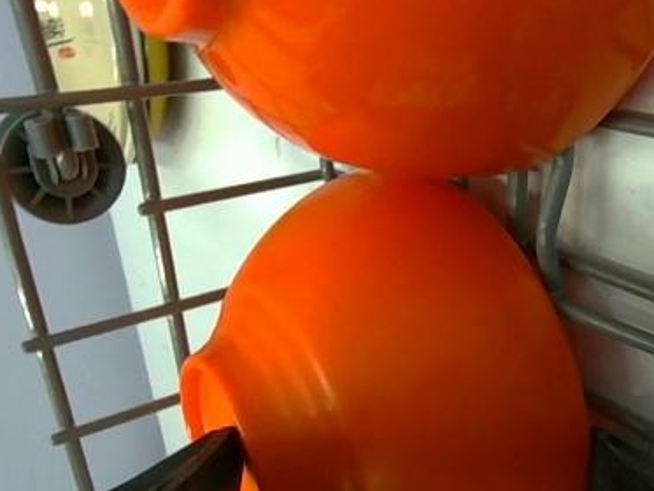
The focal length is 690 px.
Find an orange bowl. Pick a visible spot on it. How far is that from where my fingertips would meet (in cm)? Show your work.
Where the fingertips would meet: pixel (409, 420), depth ≈ 14.9 cm
Orange bowl: pixel (388, 356), depth ≈ 12.4 cm
Forward = object depth − fingertip depth = 12.4 − 14.9 = -2.5 cm
Right of the fingertips ≈ -0.4 cm
Down from the fingertips ≈ -1.4 cm
Straight-line distance = √(forward² + right² + down²) = √((-2.5)² + (-0.4)² + (-1.4)²) = 2.9 cm
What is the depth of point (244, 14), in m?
0.10
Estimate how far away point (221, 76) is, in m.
0.11
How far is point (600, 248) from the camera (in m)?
0.14
